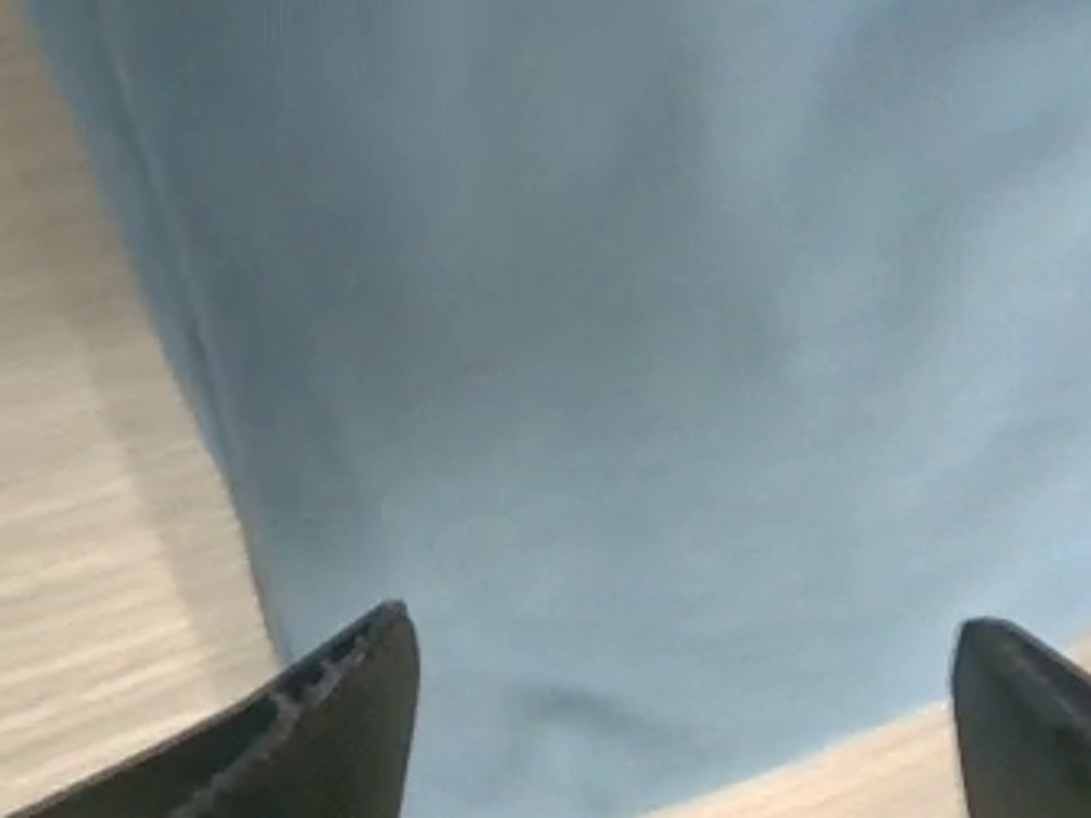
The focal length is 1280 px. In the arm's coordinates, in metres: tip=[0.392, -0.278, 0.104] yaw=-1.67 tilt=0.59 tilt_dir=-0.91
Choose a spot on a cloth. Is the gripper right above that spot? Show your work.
Cloth: at (766, 180)
Where the gripper would land: (480, 374)
Offset right in the picture ≈ 0.053 m
Offset up in the picture ≈ 0.027 m
Picture right, in the arm's axes = (cos(yaw), sin(yaw)) = (cos(-1.67), sin(-1.67)) = (-0.099, -0.995)
Picture up, in the arm's axes = (-sin(yaw), cos(yaw)) = (0.995, -0.099)
Move = offset right × picture right + offset up × picture up = 0.053 × (-0.099, -0.995) + 0.027 × (0.995, -0.099) = (0.022, -0.055) m
New position = tip + move = (0.392, -0.278) + (0.022, -0.055) = (0.414, -0.333) m
Length of the move = √(0.022² + (-0.055)²) = 0.059 m
Lined up (within 0.02 m)? 0.059 ≥ 0.02, so no
